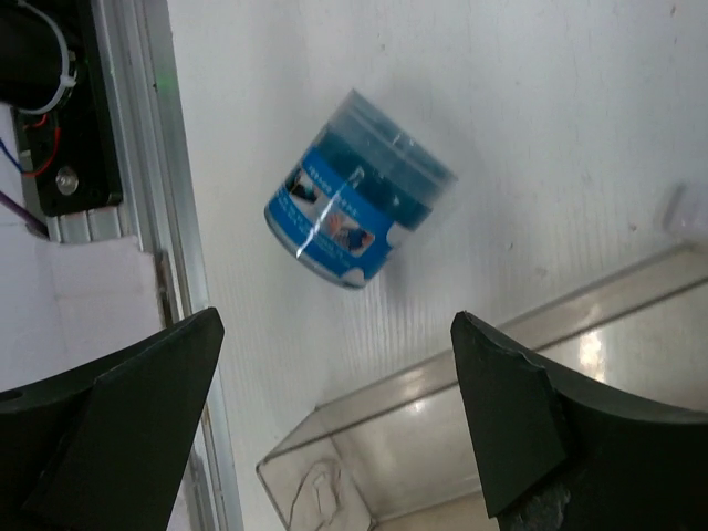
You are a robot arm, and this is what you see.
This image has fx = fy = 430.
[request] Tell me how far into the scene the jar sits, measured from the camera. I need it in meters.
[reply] Roughly 0.176 m
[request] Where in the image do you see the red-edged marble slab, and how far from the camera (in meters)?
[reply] Not in frame
